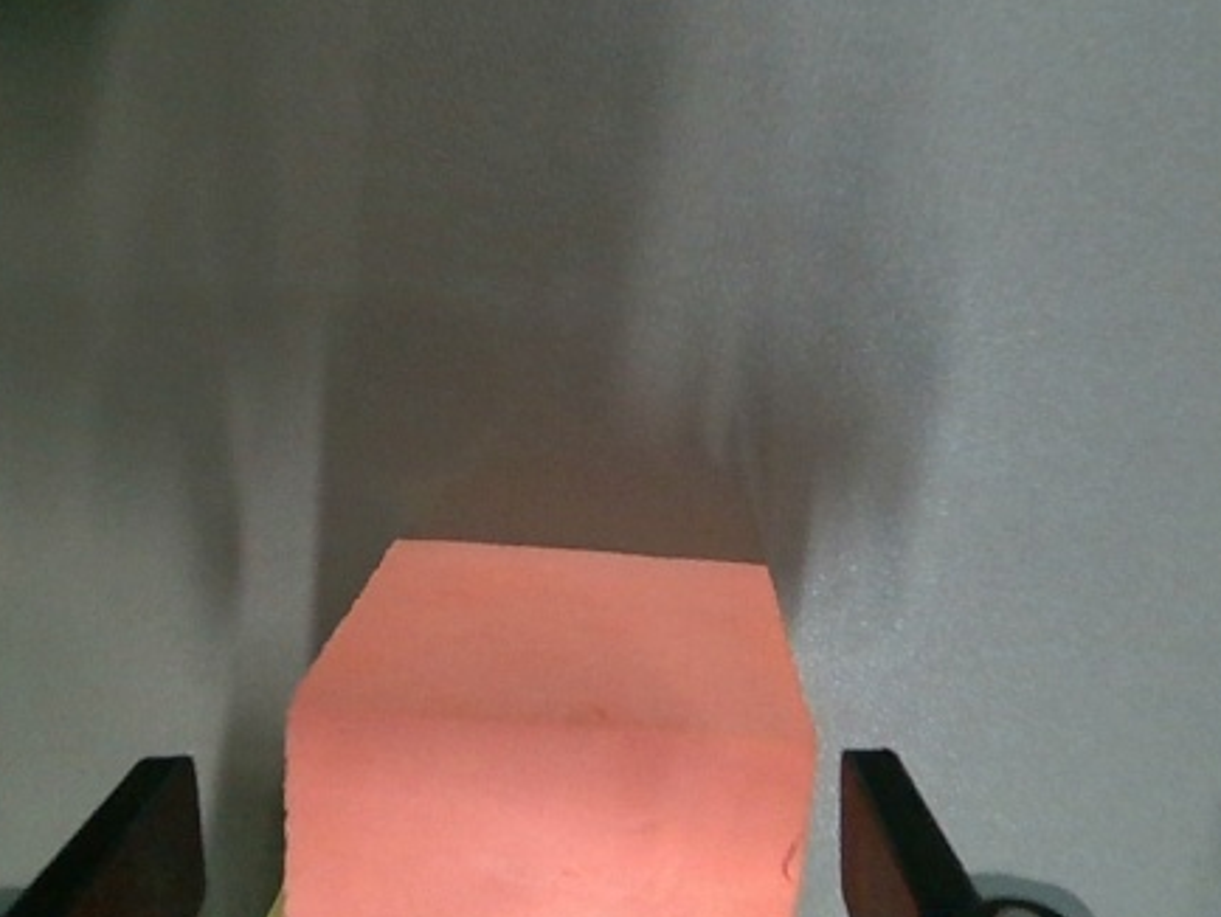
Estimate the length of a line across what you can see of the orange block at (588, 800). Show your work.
Actual size ≈ 5.9 cm
Edge pixels: (289, 792), (809, 806)
Size in the image = √((809 - 289)² + (806 - 792)²) = 520 px
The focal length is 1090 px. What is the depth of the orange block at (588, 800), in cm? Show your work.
Depth = focal length · actual size / size in the image = 1090 · 5.9 / 520 = 12.4 cm
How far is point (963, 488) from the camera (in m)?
0.175
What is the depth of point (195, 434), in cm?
17.8
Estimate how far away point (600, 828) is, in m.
0.124
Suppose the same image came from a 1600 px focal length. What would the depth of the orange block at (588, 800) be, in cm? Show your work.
Depth = focal length · actual size / size in the image = 1600 · 5.9 / 520 = 18.2 cm
